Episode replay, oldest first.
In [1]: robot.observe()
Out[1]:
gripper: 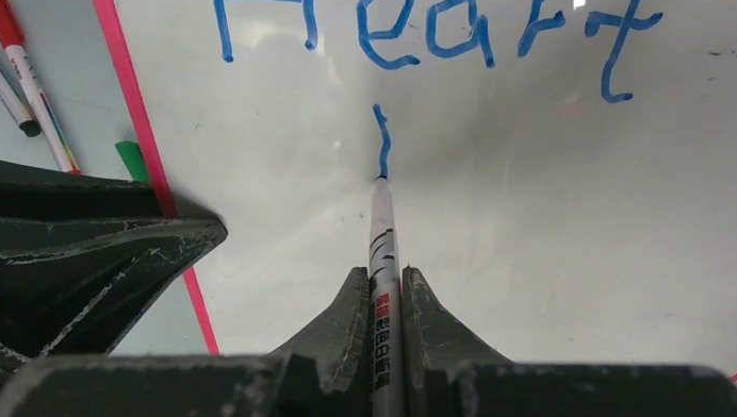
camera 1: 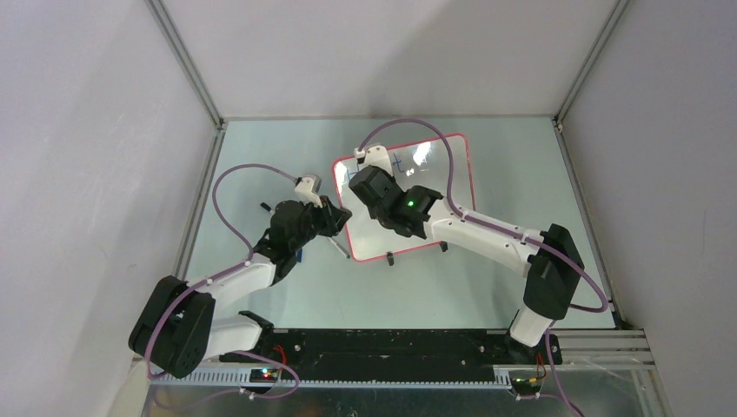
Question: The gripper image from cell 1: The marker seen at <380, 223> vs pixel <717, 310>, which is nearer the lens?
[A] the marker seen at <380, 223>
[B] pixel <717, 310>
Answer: [A]

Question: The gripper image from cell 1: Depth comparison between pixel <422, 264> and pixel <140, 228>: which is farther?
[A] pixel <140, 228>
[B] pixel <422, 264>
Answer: [B]

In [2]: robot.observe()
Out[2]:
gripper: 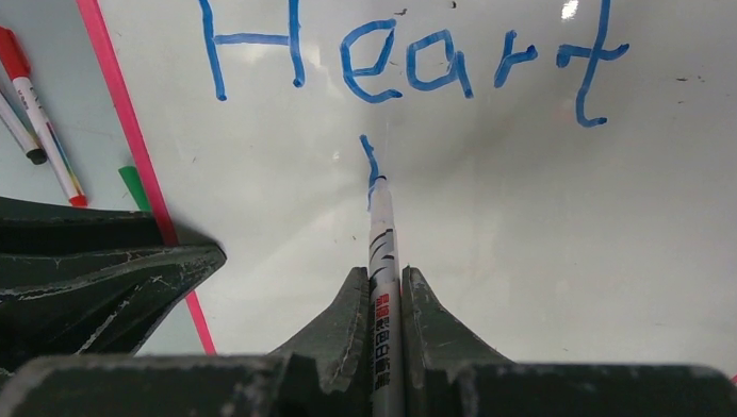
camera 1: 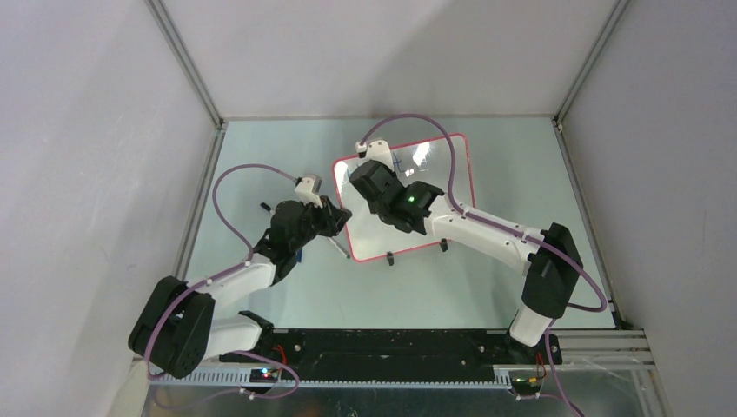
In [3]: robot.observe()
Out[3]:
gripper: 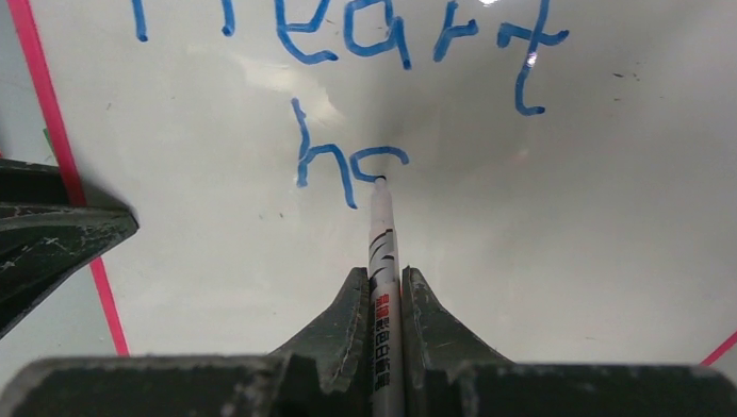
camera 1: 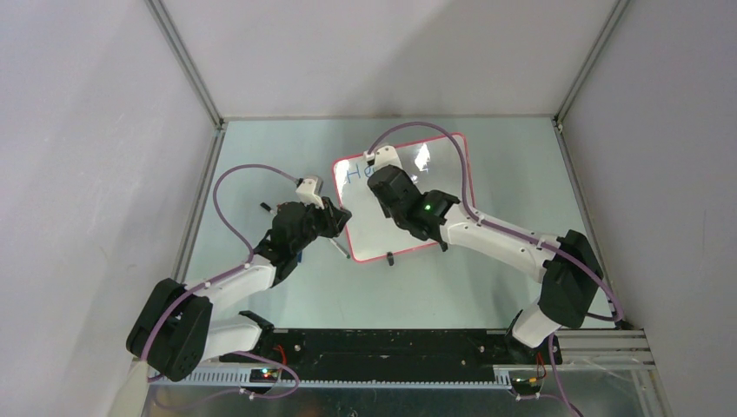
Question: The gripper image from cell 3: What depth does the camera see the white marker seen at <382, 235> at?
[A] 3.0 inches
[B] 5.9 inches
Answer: [B]

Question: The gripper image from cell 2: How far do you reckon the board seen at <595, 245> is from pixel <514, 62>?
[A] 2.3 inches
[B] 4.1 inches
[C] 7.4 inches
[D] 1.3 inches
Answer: [B]

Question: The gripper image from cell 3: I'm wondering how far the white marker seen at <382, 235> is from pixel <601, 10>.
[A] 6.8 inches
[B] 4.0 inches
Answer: [B]

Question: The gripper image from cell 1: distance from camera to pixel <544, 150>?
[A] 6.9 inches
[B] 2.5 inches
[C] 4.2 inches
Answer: [A]

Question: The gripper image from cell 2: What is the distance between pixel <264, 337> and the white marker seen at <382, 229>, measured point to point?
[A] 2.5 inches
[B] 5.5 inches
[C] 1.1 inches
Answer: [B]

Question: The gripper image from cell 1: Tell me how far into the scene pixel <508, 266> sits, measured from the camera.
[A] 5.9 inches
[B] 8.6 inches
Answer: [B]

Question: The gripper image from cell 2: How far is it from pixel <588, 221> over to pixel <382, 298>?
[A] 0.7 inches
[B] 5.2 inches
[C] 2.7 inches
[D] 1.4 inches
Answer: [B]

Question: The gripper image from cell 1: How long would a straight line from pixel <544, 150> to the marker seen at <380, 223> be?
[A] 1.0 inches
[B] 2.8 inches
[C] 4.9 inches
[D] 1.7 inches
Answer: [B]

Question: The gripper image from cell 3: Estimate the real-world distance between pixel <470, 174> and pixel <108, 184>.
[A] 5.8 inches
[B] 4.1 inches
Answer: [A]

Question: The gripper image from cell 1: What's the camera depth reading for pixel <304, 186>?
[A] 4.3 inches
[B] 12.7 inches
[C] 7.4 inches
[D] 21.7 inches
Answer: [C]

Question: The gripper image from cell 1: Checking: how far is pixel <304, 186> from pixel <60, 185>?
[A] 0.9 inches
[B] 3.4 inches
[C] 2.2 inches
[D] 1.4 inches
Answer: [B]

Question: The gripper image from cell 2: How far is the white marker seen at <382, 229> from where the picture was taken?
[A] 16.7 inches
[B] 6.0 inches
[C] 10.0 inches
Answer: [B]

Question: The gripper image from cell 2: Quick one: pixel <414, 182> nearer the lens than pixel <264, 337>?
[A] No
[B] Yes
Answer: [B]

